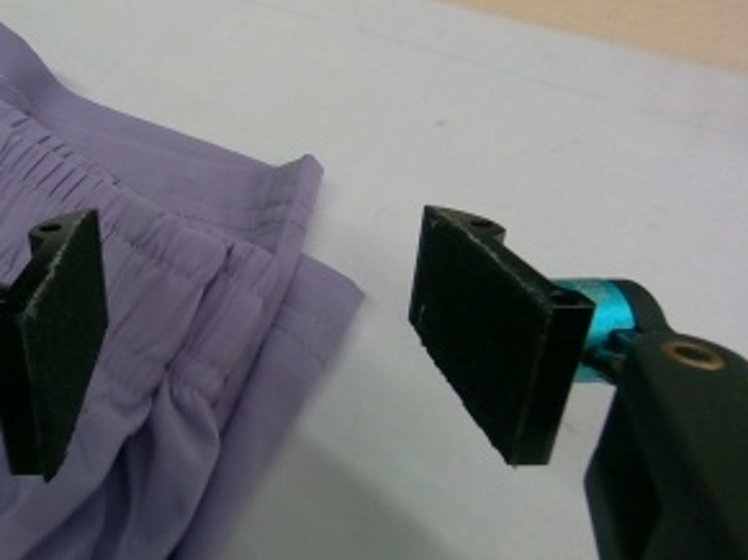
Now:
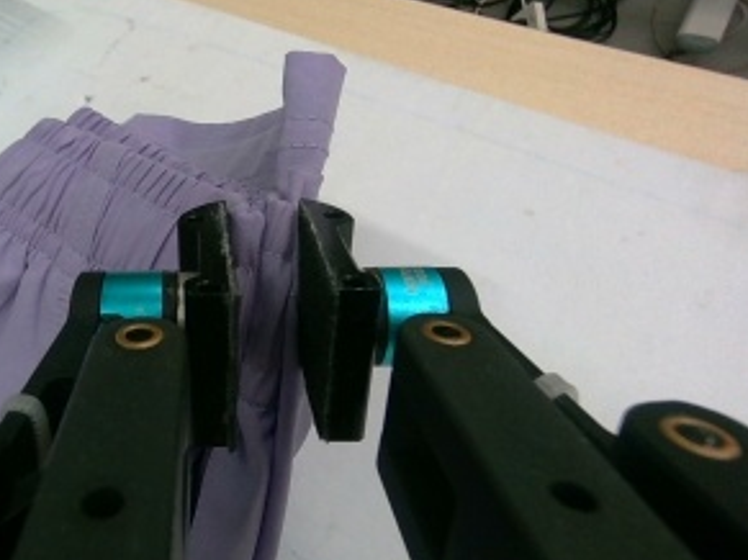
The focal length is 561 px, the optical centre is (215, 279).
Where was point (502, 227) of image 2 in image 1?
[408, 143]
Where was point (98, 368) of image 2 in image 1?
on the gripper
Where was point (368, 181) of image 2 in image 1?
[247, 97]
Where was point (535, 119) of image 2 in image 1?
[452, 14]
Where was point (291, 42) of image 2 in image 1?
out of view
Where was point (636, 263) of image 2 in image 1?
[572, 177]
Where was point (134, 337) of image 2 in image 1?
on the gripper
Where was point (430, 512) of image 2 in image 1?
on the gripper
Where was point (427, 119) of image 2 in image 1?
[322, 21]
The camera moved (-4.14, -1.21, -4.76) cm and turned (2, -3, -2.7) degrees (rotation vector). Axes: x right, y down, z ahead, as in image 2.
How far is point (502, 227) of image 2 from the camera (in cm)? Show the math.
In image 1: (408, 143)
Lens distortion: small
Without the rotation = (408, 143) rotated by (-2, 3, 2.7) degrees = (446, 171)
Parallax in x = 446 − 502 = -56 px
Pixels from centre = 446 − 215 = 231 px
Depth = (focal length × move right − pixels from centre × move ahead) ÷ parallax = (561 × (-4.14) − 231 × (-4.76)) ÷ (-56) = (-2322.54 − (-1099.56)) ÷ (-56) = -1222.98 ÷ (-56) = 21.8 cm
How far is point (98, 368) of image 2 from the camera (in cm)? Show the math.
In image 1: it moves with the camera, so can't triangulate
Estimated depth ≈ 6.8 cm
